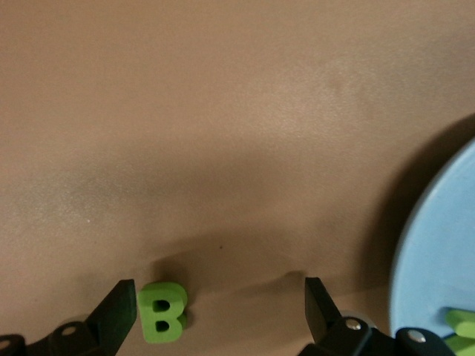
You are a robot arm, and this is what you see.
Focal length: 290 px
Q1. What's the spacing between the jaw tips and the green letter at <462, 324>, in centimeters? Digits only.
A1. 12.7

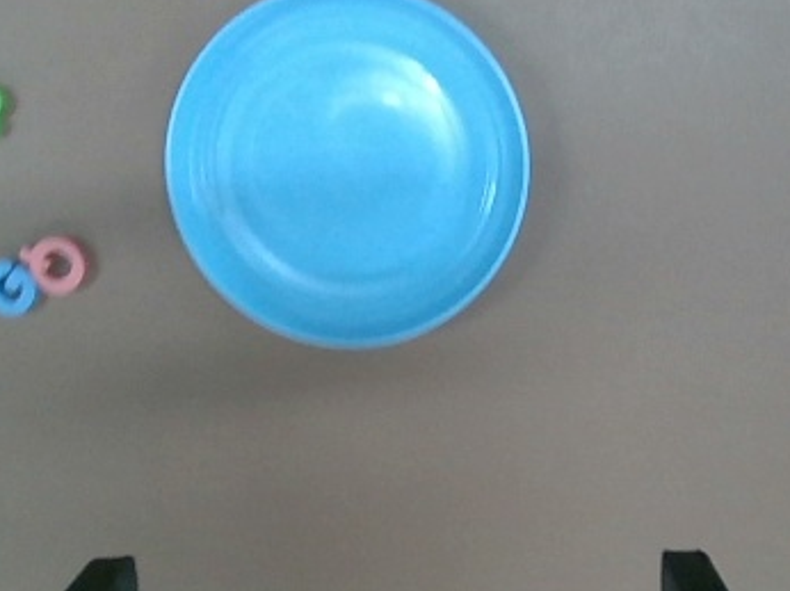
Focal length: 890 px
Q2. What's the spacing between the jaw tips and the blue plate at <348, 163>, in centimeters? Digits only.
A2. 35.6

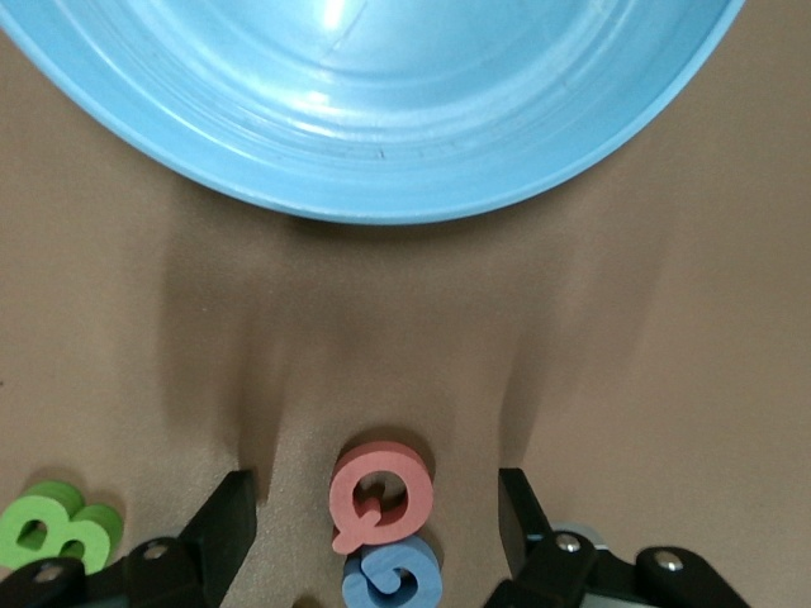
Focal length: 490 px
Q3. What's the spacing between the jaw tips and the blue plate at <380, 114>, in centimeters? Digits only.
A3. 11.6

